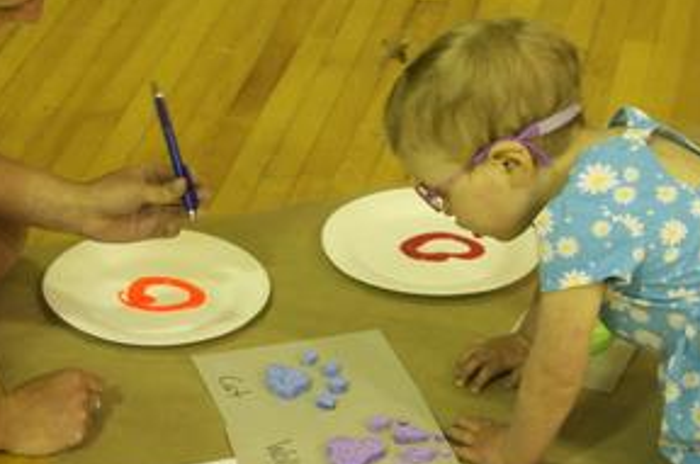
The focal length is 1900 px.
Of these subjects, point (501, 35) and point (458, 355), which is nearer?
point (501, 35)

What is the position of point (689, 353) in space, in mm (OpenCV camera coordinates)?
(313, 112, 1769)

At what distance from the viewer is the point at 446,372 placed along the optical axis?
2.03 metres

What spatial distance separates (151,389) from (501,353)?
1.21 ft

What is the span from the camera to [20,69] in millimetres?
2587

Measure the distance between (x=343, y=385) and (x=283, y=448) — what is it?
0.12 meters

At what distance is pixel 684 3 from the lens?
9.17 ft

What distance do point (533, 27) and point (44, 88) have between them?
1012 millimetres

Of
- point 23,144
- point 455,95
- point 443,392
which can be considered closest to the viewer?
point 455,95

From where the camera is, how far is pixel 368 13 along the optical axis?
2747mm

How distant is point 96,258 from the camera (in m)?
2.17

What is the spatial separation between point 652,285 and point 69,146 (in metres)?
0.94

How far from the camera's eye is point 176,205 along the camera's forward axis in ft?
6.75

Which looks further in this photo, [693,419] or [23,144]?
[23,144]

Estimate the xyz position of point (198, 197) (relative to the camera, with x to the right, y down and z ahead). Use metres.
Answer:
(-0.16, -0.04, 2.00)

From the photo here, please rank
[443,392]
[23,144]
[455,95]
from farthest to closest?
1. [23,144]
2. [443,392]
3. [455,95]

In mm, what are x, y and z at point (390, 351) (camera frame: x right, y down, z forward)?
(43, 129, 2060)

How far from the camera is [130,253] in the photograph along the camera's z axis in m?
2.18

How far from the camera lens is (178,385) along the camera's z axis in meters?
2.00

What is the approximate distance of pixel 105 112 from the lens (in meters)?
2.50

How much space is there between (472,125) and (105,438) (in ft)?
1.72

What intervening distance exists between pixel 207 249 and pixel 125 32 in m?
0.60

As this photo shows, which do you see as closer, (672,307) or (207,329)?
(672,307)
